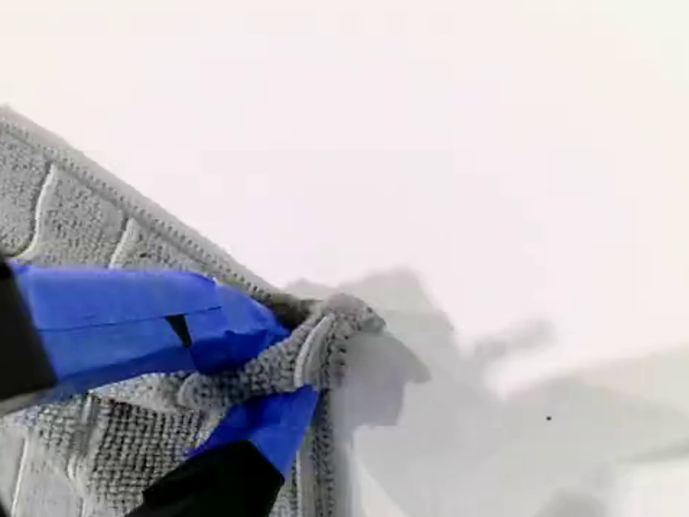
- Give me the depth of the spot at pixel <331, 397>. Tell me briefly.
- The camera is 5.7 inches from the spot at pixel <331, 397>.
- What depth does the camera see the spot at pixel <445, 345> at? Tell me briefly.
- About 5.1 inches from the camera.
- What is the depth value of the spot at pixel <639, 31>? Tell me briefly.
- It's about 4.0 inches away.
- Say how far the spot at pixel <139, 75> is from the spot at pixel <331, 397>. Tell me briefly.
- Best guess: 3.2 inches.
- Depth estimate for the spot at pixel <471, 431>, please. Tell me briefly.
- The spot at pixel <471, 431> sits about 5.2 inches away.
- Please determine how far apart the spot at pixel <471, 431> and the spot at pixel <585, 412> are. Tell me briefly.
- Roughly 0.9 inches in a straight line.
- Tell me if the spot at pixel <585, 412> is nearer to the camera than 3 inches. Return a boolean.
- False
